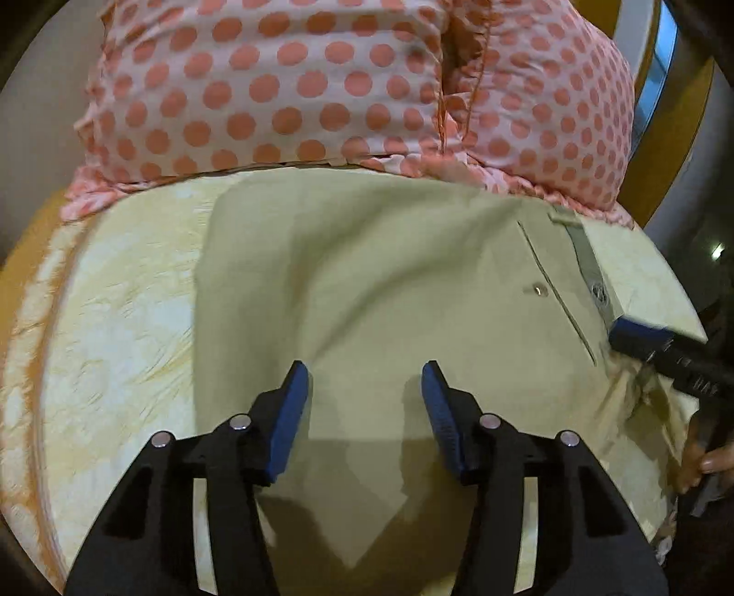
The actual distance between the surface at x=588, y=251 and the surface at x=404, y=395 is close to 24 centimetres.
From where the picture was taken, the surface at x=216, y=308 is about 11 centimetres away.
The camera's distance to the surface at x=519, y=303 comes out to 17 centimetres.
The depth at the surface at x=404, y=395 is 13 centimetres.
